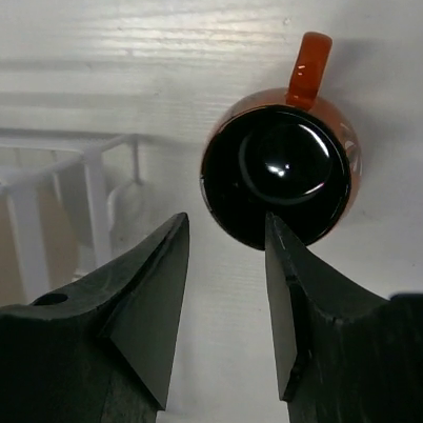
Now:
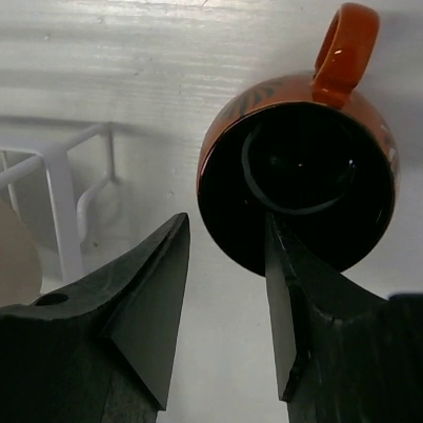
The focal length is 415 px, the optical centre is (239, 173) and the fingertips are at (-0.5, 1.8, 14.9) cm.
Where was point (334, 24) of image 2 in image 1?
[301, 48]
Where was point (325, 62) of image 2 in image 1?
[294, 75]
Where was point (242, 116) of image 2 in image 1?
[231, 118]
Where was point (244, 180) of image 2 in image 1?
[240, 176]
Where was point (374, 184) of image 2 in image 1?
[338, 172]
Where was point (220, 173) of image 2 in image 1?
[219, 169]
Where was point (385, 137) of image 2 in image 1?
[343, 132]
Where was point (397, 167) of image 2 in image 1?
[355, 158]
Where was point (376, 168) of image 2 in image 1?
[338, 160]
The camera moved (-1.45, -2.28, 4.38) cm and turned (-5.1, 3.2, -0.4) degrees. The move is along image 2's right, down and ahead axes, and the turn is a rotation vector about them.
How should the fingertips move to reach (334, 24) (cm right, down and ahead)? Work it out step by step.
In image 1: (301, 48)
Lens distortion: small
With the camera's turn undone = (301, 48) rotated by (5.1, -3.2, 0.4) degrees = (280, 8)
Shift in x = 280 - 334 = -54 px
Pixels from centre = 280 - 239 = 41 px
Depth = (focal length * move right - pixels from centre * move ahead) / shift = (415 * (-1.45) - 41 * 4.38) / (-54) = (-601.75 - 179.58) / (-54) = -781.33 / (-54) = 14.5 cm
Right of the camera = (x - centre x) * depth / focal length = (334 - 239) * 14.5 / 415 = 3.3 cm
Down from the camera = (y - centre y) * depth / focal length = (24 - 173) * 14.5 / 415 = -5.2 cm
From the fingertips = (right, down, depth) - fingertips = (3.3, -5.2, 14.5) - (-0.5, 1.8, 14.9) = (3.8, -7.0, -0.4) cm
Between the fingers? no
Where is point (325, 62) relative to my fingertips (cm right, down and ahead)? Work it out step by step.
In image 1: (294, 75)
Lens distortion: small
With the camera's turn undone = (294, 75) rotated by (5.1, -3.2, 0.4) degrees = (272, 36)
Shift in x = 272 - 325 = -53 px
Pixels from centre = 272 - 239 = 33 px
Depth = (focal length * move right - pixels from centre * move ahead) / shift = (415 * (-1.45) - 33 * 4.38) / (-53) = (-601.75 - 144.54) / (-53) = -746.29 / (-53) = 14.1 cm
Right of the camera = (x - centre x) * depth / focal length = (325 - 239) * 14.1 / 415 = 2.9 cm
Down from the camera = (y - centre y) * depth / focal length = (62 - 173) * 14.1 / 415 = -3.8 cm
From the fingertips = (right, down, depth) - fingertips = (2.9, -3.8, 14.1) - (-0.5, 1.8, 14.9) = (3.4, -5.6, -0.8) cm
Between the fingers? no
